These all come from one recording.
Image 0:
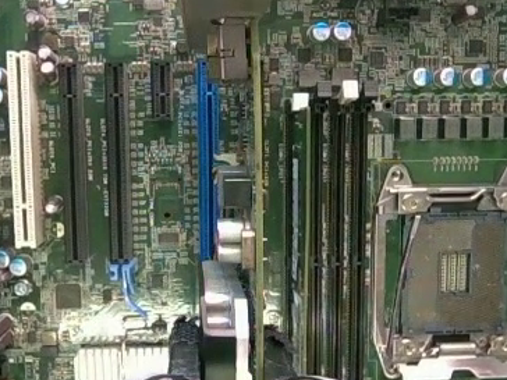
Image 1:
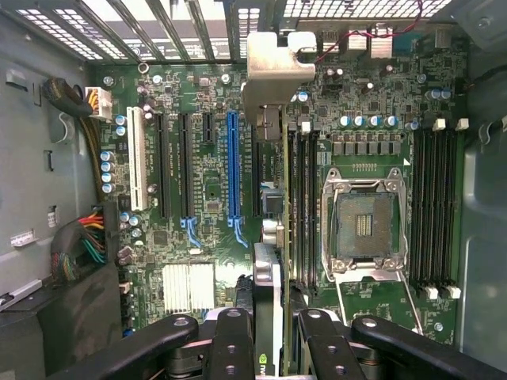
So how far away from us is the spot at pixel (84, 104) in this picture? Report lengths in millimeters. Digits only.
225
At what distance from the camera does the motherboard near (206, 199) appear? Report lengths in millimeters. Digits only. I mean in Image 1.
276
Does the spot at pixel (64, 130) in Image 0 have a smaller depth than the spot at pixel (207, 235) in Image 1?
Yes
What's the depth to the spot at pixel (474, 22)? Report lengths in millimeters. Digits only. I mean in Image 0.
258
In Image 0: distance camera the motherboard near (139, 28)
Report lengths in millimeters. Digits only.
241
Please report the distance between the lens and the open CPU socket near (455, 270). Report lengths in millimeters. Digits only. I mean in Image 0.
272
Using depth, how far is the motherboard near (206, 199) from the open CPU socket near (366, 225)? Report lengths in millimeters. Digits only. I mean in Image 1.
145
